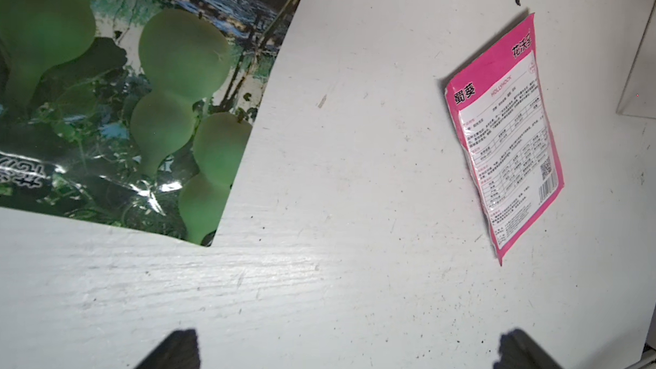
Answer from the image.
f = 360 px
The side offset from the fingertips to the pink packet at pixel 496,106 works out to 11.7 cm to the right.
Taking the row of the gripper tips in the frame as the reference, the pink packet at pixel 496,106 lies above it.
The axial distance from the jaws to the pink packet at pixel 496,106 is 20.5 cm.
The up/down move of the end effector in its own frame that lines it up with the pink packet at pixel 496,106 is 2.1 cm down.
